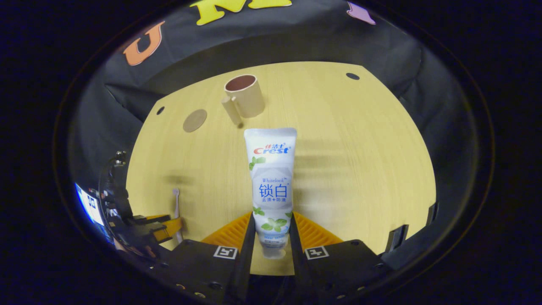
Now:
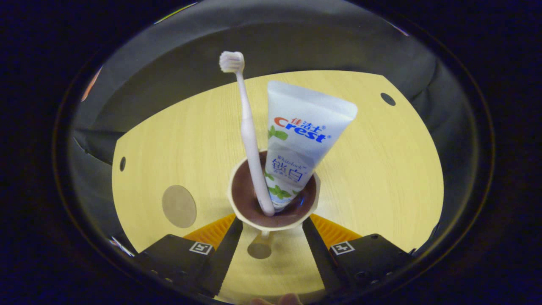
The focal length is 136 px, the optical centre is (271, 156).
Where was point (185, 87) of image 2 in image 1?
[218, 69]
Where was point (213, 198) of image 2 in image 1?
[218, 113]
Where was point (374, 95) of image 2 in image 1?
[339, 74]
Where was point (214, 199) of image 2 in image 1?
[218, 113]
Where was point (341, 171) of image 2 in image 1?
[290, 103]
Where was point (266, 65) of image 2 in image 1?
[266, 60]
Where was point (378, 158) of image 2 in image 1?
[322, 100]
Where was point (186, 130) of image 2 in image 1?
[214, 89]
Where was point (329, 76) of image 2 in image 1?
[307, 65]
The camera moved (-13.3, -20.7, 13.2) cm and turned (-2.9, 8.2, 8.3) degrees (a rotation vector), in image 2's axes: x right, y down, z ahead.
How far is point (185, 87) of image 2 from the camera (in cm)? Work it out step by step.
Same point in image 1: (218, 69)
Lens distortion: too large to triangulate
Depth by eye ~ 24.3 cm
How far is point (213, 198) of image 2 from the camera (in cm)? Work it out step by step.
Same point in image 1: (218, 113)
Lens distortion: too large to triangulate
Depth by eye ~ 19.1 cm
